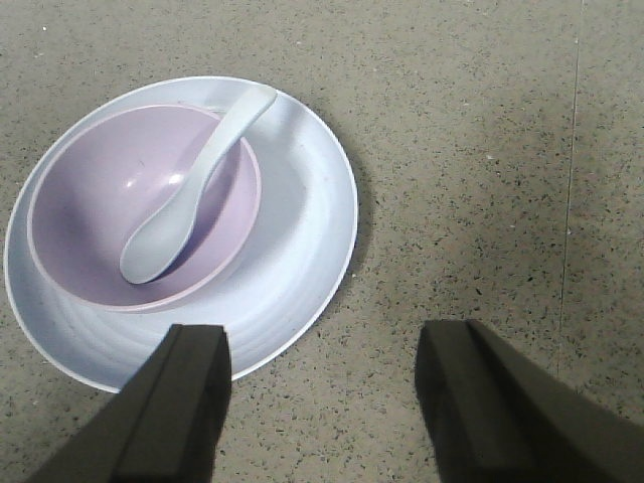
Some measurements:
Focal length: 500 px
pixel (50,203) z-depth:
30.2 centimeters.
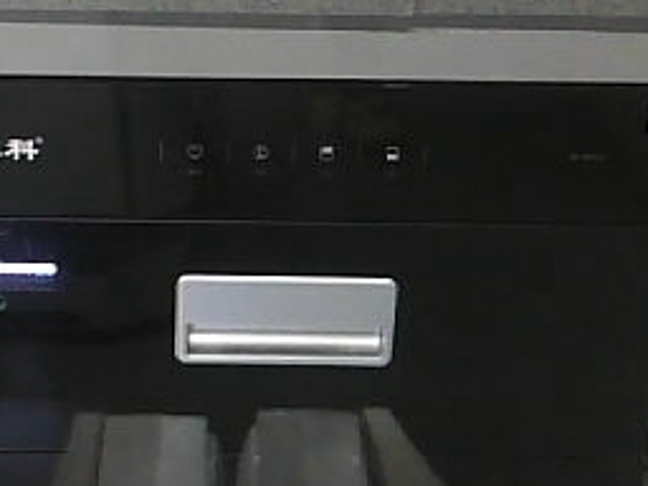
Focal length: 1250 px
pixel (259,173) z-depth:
89.9 centimeters.
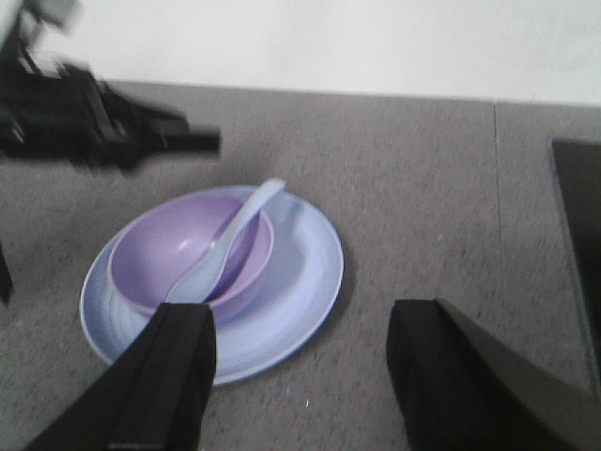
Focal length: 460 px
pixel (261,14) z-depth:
67.4 centimeters.
